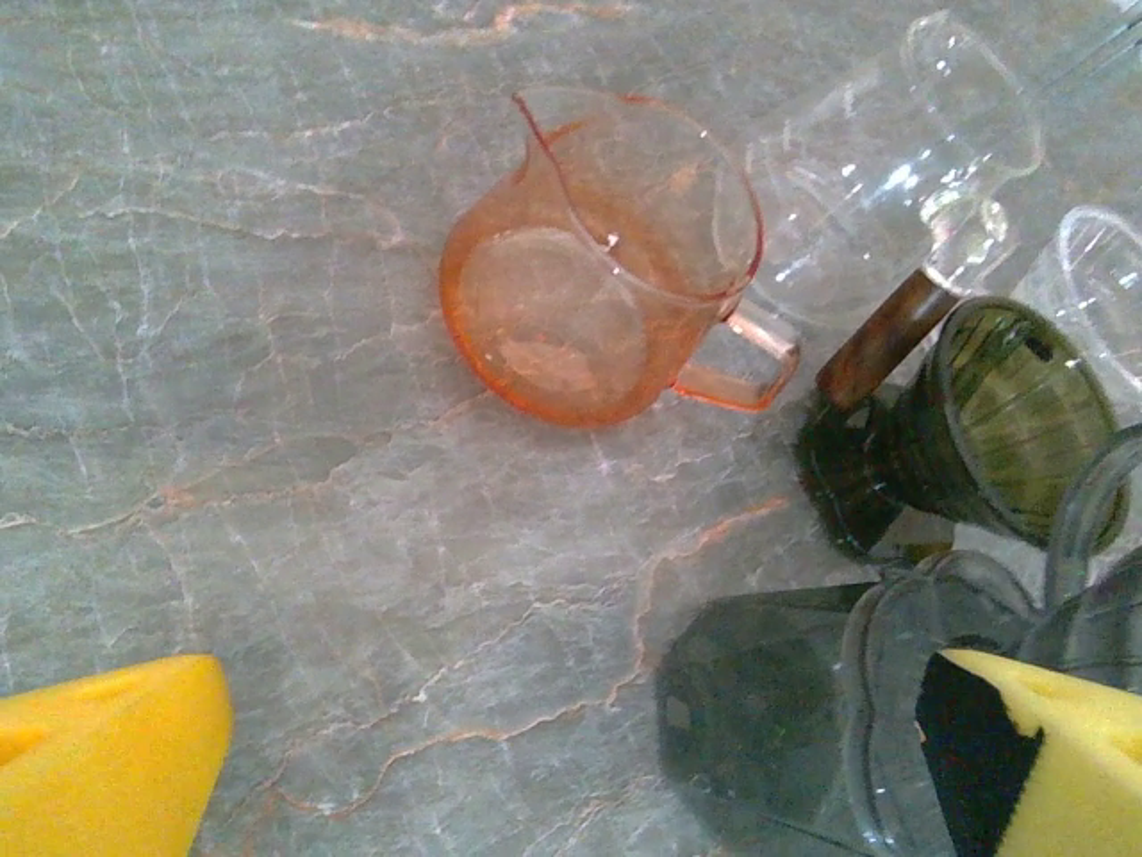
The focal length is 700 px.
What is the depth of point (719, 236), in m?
0.252
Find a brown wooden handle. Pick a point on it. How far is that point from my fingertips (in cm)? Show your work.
Where the fingertips would meet: at (570, 690), depth ≈ 9.4 cm
Brown wooden handle: at (918, 304), depth ≈ 26.7 cm
Forward = object depth - fingertip depth = 26.7 - 9.4 = 17.3 cm
Right of the fingertips ≈ 13.5 cm
Down from the fingertips ≈ -8.3 cm
Straight-line distance = √(forward² + right² + down²) = √(17.3² + 13.5² + (-8.3)²) = 23.5 cm
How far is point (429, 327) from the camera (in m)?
0.266
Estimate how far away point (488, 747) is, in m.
0.227
